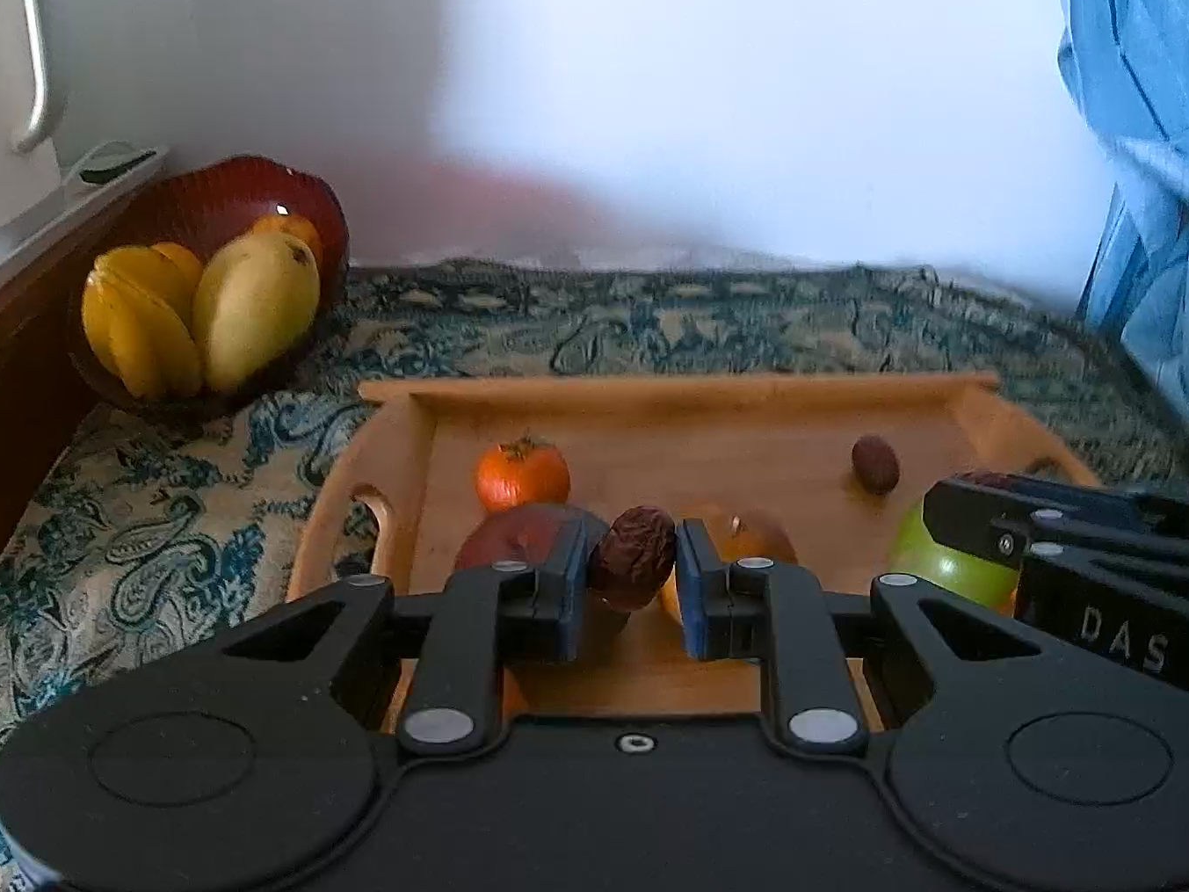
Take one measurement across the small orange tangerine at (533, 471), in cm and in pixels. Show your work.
True size ≈ 4.1 cm
Endpoints: (475, 480), (568, 467)
Size in the image = √((568 - 475)² + (480 - 467)²) = 94 px
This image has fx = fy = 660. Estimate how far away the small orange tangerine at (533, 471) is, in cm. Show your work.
Depth = focal length · true size / size in the image = 660 · 4.1 / 94 = 28.8 cm
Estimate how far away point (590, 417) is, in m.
0.346
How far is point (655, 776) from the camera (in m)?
0.054
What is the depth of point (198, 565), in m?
0.250
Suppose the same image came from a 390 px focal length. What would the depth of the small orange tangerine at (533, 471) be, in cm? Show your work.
Depth = focal length · true size / size in the image = 390 · 4.1 / 94 = 17.0 cm
